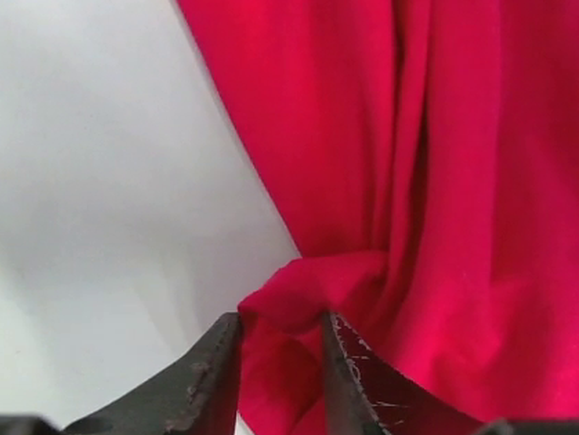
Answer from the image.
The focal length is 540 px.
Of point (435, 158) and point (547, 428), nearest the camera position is point (547, 428).
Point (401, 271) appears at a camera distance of 15.0 centimeters.
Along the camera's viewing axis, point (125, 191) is 16.2 centimeters out.
